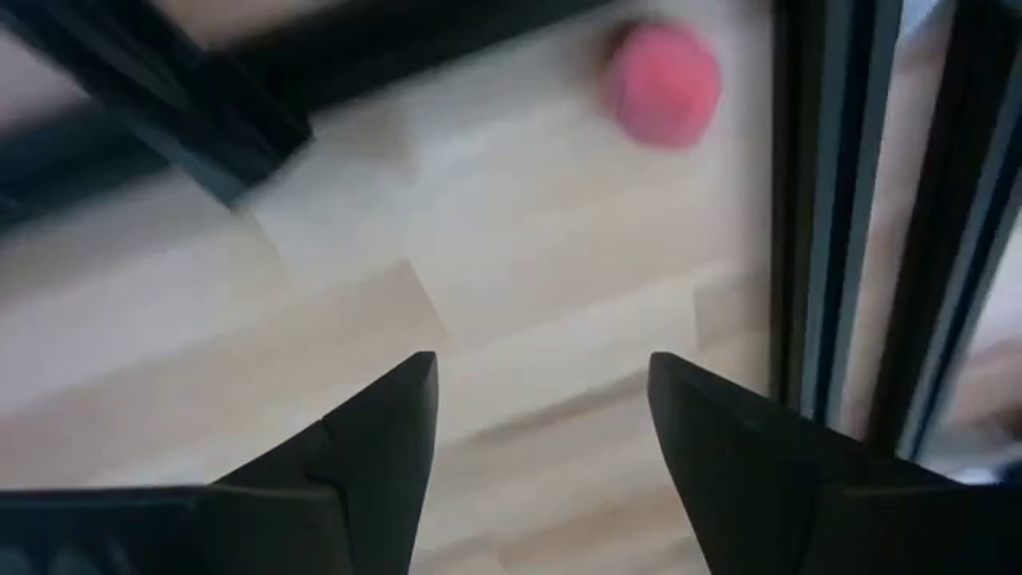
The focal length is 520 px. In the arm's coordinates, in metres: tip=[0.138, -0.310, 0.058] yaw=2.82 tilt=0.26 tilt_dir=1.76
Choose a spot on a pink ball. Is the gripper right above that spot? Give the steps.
Pink ball: at (661, 83)
Going straight down, the gripper lands at: (512, 229)
Error right in the image ≈ 0.032 m
Error up in the image ≈ 0.049 m
Image right, in the arm's axes = (cos(yaw), sin(yaw)) = (cos(2.82), sin(2.82)) = (-0.949, 0.316)
Image up, in the arm's axes = (-sin(yaw), cos(yaw)) = (-0.316, -0.949)
Move = error right × image right + error up × image up = 0.032 × (-0.949, 0.316) + 0.049 × (-0.316, -0.949) = (-0.046, -0.036) m
Target = tip + move = (0.138, -0.310) + (-0.046, -0.036) = (0.092, -0.346) m
Distance to move = √((-0.046)² + (-0.036)²) = 0.058 m
Lined up (within 0.02 m)? 0.058 ≥ 0.02, so no
